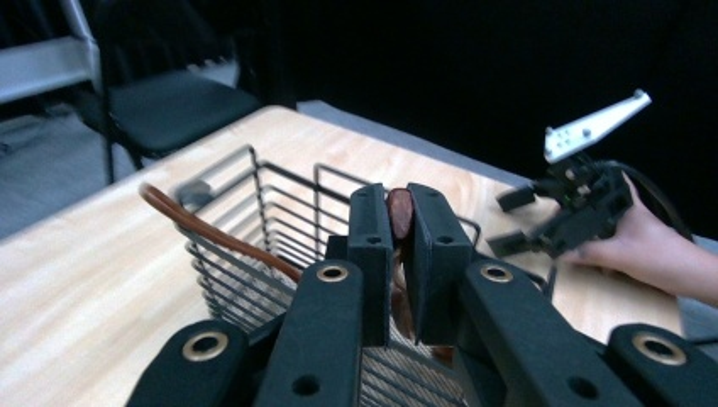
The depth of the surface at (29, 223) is 46.0 inches.
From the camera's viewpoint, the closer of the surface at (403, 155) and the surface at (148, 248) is the surface at (148, 248).
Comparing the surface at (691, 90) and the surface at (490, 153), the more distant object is the surface at (490, 153).
